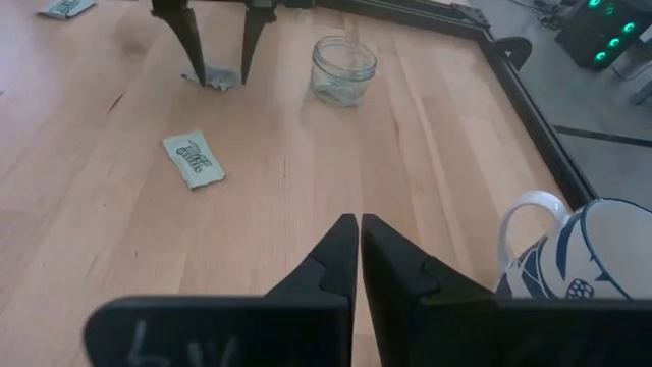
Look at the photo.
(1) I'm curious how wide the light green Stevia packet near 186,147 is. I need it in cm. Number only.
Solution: 3.1
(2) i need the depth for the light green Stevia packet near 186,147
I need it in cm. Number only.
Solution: 29.6
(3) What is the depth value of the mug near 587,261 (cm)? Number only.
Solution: 18.2
